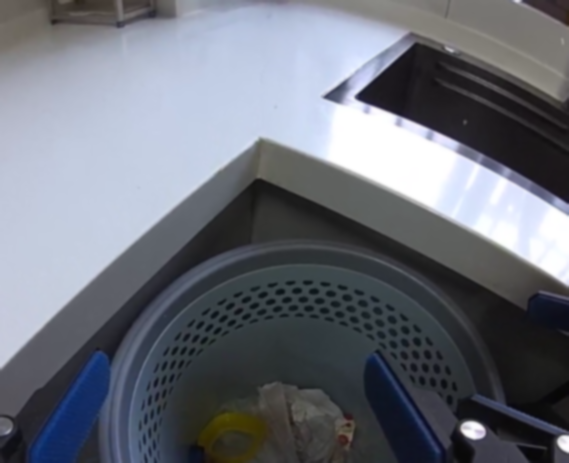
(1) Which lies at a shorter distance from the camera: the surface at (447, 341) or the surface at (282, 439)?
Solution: The surface at (447, 341) sits closer.
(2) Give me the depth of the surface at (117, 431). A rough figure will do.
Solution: Roughly 17 centimetres.
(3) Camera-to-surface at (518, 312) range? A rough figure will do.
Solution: I'd estimate 24 centimetres.
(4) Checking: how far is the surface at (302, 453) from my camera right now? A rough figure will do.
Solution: About 36 centimetres from the camera.
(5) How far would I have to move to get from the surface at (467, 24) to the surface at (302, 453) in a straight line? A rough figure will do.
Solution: Around 77 centimetres.
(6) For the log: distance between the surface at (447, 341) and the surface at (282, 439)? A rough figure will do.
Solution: roughly 22 centimetres
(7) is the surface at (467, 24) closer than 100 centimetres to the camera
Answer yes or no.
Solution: Yes.
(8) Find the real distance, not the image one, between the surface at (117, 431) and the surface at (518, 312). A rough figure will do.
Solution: 28 centimetres or so.
